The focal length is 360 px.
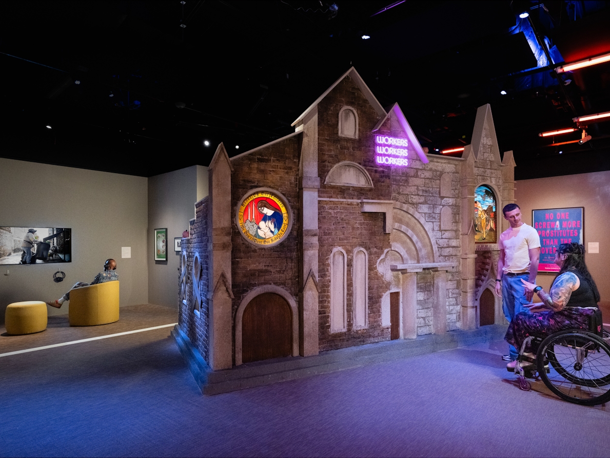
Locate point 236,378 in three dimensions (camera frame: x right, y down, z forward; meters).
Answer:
(-1.00, 2.21, 5.42)

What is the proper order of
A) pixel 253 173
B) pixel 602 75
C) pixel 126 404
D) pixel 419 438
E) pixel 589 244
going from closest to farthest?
pixel 419 438 → pixel 126 404 → pixel 253 173 → pixel 602 75 → pixel 589 244

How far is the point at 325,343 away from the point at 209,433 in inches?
103

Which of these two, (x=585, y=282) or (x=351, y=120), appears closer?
(x=585, y=282)

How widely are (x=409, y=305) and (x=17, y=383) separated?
664 cm

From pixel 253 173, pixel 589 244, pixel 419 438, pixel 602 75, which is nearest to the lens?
pixel 419 438

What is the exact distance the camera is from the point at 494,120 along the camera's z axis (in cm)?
1046

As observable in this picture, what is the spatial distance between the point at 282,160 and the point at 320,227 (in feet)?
4.30

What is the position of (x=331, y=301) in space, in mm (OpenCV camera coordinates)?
(473, 1275, 6394)

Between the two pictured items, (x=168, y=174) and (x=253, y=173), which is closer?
(x=253, y=173)

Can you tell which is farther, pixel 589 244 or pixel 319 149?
pixel 589 244

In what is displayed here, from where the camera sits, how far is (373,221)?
6826mm

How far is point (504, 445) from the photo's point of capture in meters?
3.69

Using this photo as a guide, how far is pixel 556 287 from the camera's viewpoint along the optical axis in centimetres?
430

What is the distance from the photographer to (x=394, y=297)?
708cm

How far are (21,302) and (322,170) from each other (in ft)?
26.9

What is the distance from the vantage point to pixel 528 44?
22.2 ft

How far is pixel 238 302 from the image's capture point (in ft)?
18.9

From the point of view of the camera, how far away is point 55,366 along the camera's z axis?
6.52 metres

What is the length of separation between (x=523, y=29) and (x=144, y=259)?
12389 millimetres

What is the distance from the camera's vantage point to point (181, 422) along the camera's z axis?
14.4 feet

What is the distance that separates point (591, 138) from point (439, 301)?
252 inches

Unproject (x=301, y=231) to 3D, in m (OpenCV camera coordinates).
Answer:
(-0.05, 0.05, 6.12)
